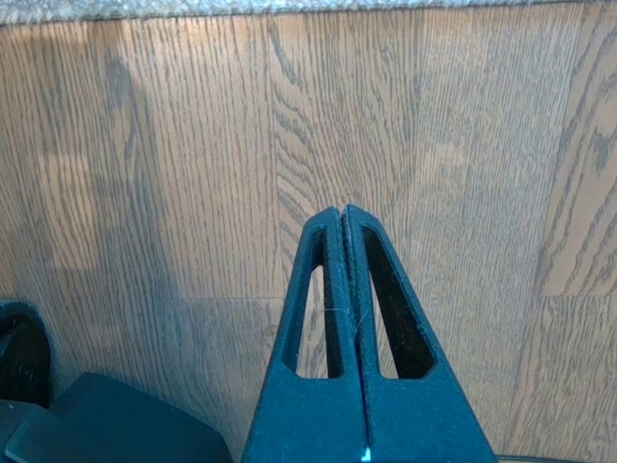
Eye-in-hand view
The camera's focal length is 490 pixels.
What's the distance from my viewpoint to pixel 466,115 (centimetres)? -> 42.8 cm from the camera.
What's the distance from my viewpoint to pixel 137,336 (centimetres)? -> 53.8 cm from the camera.
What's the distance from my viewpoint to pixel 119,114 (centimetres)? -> 44.2 cm from the camera.
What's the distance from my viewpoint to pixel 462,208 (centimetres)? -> 46.2 cm from the camera.
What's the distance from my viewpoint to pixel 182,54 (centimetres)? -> 42.0 cm from the camera.
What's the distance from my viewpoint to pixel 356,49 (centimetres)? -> 41.2 cm from the camera.
